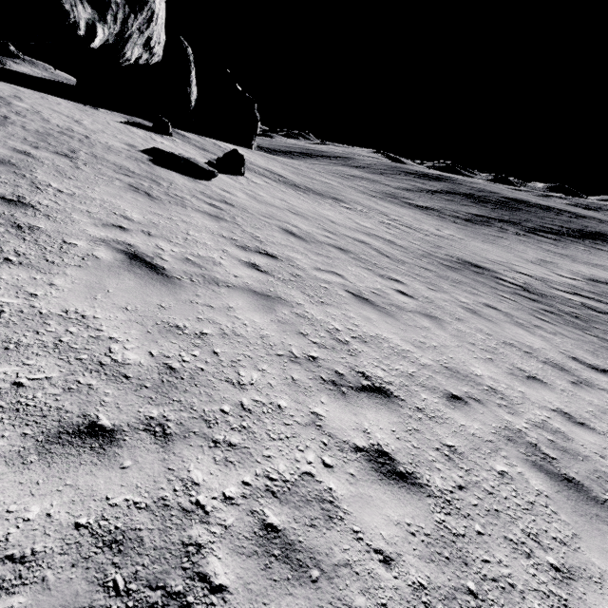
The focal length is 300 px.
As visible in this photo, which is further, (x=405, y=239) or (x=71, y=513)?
(x=405, y=239)

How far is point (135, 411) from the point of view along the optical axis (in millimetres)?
2285

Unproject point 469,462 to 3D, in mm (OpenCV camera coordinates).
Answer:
(1720, 1641, 3154)

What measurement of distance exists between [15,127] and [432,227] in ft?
85.2

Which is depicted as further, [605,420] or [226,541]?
[605,420]

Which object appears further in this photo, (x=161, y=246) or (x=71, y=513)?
(x=161, y=246)

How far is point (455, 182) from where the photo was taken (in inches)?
2347

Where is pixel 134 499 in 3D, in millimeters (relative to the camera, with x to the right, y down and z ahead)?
(-1000, 1151, 1793)

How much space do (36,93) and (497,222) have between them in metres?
42.0

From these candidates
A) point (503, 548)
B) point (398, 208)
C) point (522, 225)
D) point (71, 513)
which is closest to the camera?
point (71, 513)

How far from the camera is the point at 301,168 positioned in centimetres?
3794

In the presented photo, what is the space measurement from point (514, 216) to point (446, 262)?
118ft

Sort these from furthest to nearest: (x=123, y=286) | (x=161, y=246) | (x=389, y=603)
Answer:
(x=161, y=246)
(x=123, y=286)
(x=389, y=603)

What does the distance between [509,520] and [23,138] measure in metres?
11.9

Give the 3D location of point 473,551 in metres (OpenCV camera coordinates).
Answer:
(1.27, 1.86, 2.29)

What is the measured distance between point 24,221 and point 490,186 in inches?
3204

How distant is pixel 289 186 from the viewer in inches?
894

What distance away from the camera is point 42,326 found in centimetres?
268

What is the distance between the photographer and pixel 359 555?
197 centimetres

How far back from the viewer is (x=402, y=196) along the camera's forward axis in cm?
3978

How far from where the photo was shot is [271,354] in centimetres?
354

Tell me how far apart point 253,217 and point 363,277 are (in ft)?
13.4

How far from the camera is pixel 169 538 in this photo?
169 cm
